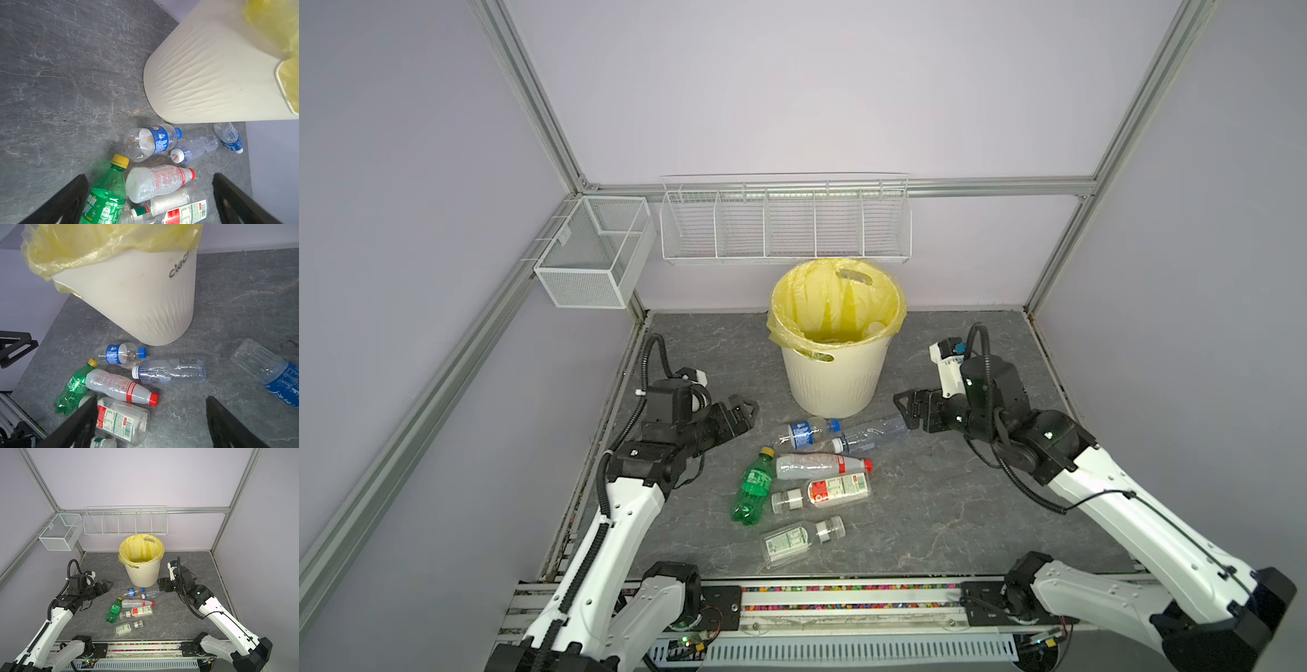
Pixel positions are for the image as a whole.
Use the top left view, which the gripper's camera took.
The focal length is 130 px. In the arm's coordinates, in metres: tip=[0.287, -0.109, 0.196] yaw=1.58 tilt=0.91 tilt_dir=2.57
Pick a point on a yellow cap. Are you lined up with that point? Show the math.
Yellow cap: at (120, 160)
Spot straight below the gripper: (90, 160)
Error right in the picture ≈ 0.042 m
Error up in the picture ≈ 0.000 m
Picture right, in the arm's axes = (cos(yaw), sin(yaw)) = (cos(1.58), sin(1.58)) = (-0.009, 1.000)
Picture up, in the arm's axes = (-sin(yaw), cos(yaw)) = (-1.000, -0.009)
Move = error right * picture right + error up * picture up = 0.042 * (-0.009, 1.000) + 0.000 * (-1.000, -0.009) = (0.000, 0.042) m
New position = tip + move = (0.287, -0.109) + (0.000, 0.042) = (0.287, -0.067) m
Length of the move = sqrt(0.000^2 + 0.042^2) = 0.042 m
Lined up (within 0.02 m)? 0.042 >= 0.02, so no
